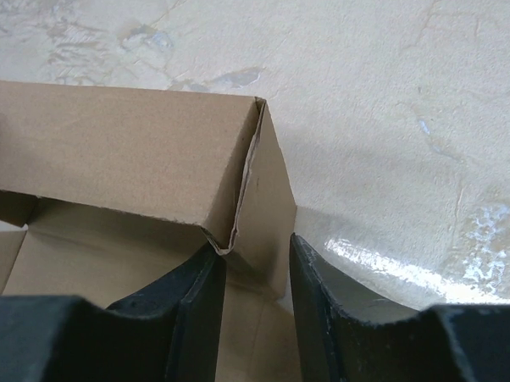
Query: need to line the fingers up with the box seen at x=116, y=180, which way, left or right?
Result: Looks like left.
